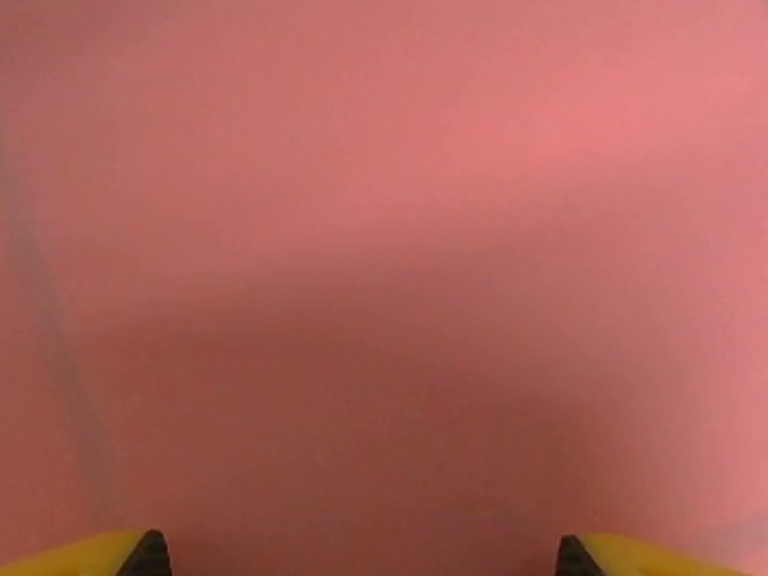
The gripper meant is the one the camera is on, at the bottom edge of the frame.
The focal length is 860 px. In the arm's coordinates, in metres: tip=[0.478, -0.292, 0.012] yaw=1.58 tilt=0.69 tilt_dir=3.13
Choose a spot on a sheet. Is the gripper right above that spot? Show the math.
Sheet: pixel (379, 170)
Spot straight below the gripper: (363, 570)
Gap right in the image ≈ 0.001 m
Gap up in the image ≈ 0.046 m
Image right, in the arm's axes = (cos(yaw), sin(yaw)) = (cos(1.58), sin(1.58)) = (-0.009, 1.000)
Image up, in the arm's axes = (-sin(yaw), cos(yaw)) = (-1.000, -0.009)
Move = gap right × image right + gap up × image up = 0.001 × (-0.009, 1.000) + 0.046 × (-1.000, -0.009) = (-0.046, 0.001) m
Goal = tip + move = (0.478, -0.292) + (-0.046, 0.001) = (0.432, -0.291) m
Distance to move = √((-0.046)² + 0.001²) = 0.046 m
Lined up (within 0.02 m)? 0.046 ≥ 0.02, so no
